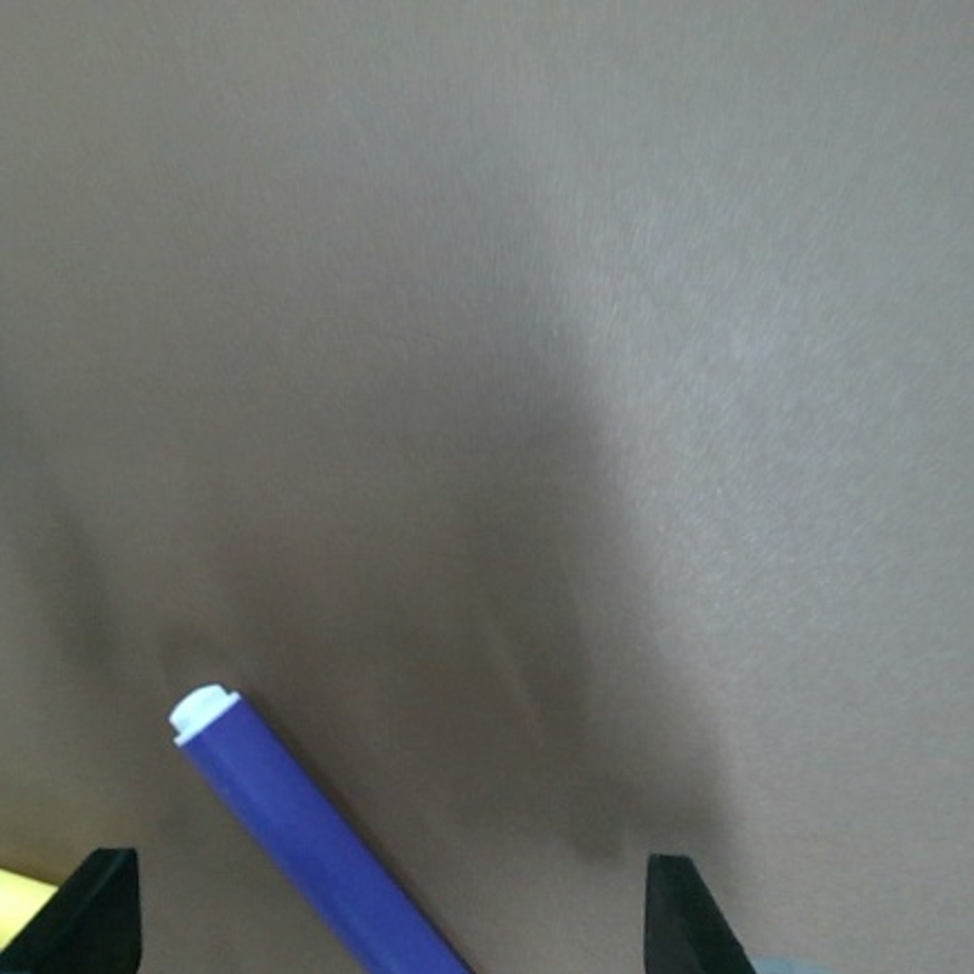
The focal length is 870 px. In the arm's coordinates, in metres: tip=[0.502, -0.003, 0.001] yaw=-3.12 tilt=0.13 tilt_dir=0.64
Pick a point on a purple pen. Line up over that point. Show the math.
Purple pen: pixel (226, 738)
Where the gripper would land: (404, 841)
Gap right in the picture ~ -0.033 m
Gap up in the picture ~ 0.024 m
Picture right, in the arm's axes = (cos(yaw), sin(yaw)) = (cos(-3.12), sin(-3.12)) = (-1.000, -0.022)
Picture up, in the arm's axes = (-sin(yaw), cos(yaw)) = (0.022, -1.000)
Move = gap right * picture right + gap up * picture up = -0.033 * (-1.000, -0.022) + 0.024 * (0.022, -1.000) = (0.034, -0.023) m
New position = tip + move = (0.502, -0.003) + (0.034, -0.023) = (0.536, -0.026) m
Distance to move = sqrt(0.034**2 + (-0.023)**2) = 0.041 m
Lined up before the move (within 0.02 m)? 0.041 >= 0.02, so no
